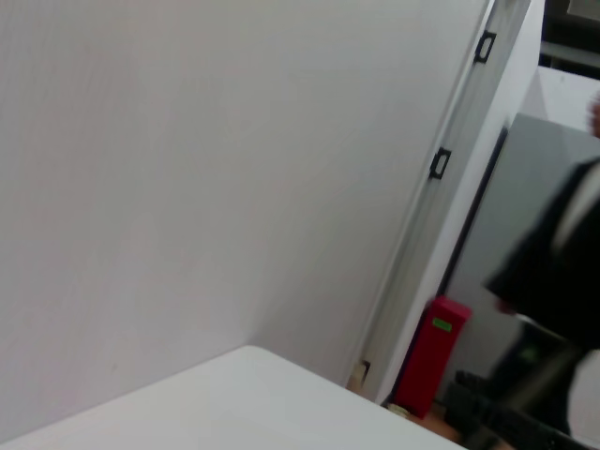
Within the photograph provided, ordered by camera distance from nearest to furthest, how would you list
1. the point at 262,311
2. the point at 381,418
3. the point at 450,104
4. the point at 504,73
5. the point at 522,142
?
the point at 381,418 → the point at 262,311 → the point at 450,104 → the point at 504,73 → the point at 522,142

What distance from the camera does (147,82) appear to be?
0.416 meters

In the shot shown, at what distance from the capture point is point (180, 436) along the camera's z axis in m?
0.519

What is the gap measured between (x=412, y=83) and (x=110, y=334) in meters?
0.780

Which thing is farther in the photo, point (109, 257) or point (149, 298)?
point (149, 298)

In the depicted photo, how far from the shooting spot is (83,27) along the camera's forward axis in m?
0.348

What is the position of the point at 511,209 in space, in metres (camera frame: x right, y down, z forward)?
(1.043, -0.087, 2.757)

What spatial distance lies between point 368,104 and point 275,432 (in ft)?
1.710

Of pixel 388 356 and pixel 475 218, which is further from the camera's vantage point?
pixel 475 218

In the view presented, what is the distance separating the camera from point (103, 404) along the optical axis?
1.735 feet

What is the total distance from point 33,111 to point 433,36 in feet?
2.952

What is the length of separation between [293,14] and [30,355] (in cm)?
39.0

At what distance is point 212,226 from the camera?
0.585 m

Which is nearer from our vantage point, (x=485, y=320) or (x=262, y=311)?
(x=262, y=311)

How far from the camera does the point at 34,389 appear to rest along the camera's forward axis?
1.436 ft

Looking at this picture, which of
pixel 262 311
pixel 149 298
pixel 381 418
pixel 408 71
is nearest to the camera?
pixel 149 298

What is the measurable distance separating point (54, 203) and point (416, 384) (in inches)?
98.21

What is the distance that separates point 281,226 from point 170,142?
30.5 centimetres

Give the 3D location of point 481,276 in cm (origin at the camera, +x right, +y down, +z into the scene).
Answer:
(91.1, 23.6, 278.9)

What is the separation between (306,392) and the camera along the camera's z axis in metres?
0.713

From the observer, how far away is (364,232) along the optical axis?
1158mm

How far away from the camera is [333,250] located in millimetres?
1008

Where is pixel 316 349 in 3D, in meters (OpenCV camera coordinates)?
(0.046, 0.246, 1.152)
